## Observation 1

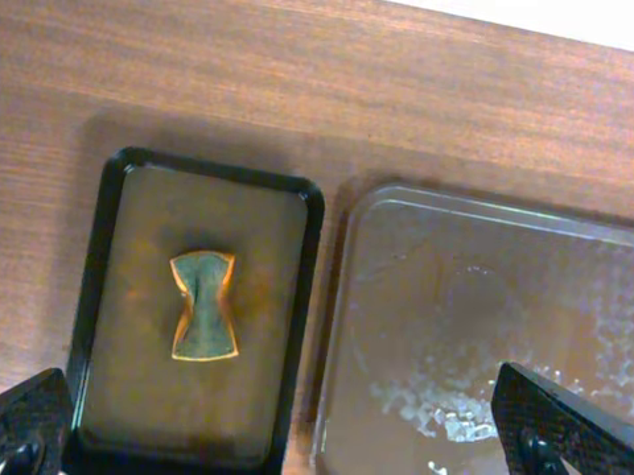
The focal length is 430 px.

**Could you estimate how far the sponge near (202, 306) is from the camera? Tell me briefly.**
That's 0.364 m.

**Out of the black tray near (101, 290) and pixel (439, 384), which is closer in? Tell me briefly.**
The black tray near (101, 290), by the look of it.

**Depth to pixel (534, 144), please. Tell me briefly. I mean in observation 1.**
It's 0.460 m away.

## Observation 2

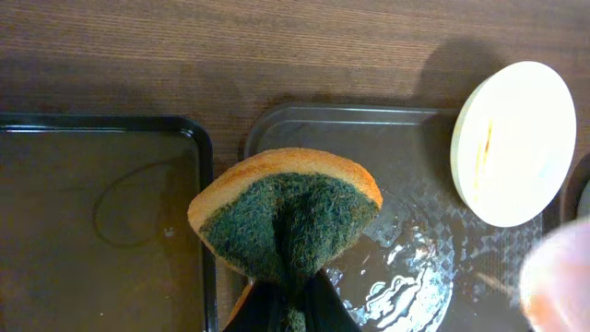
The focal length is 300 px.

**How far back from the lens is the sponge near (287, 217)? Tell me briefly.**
Its depth is about 0.081 m.

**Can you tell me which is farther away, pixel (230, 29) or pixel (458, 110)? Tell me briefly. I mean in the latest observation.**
pixel (458, 110)

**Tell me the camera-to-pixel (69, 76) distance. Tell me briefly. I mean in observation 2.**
Approximately 0.229 m.

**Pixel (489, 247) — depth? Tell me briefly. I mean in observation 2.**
It's about 0.371 m away.

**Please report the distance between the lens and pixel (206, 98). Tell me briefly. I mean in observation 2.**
It's roughly 0.262 m from the lens.

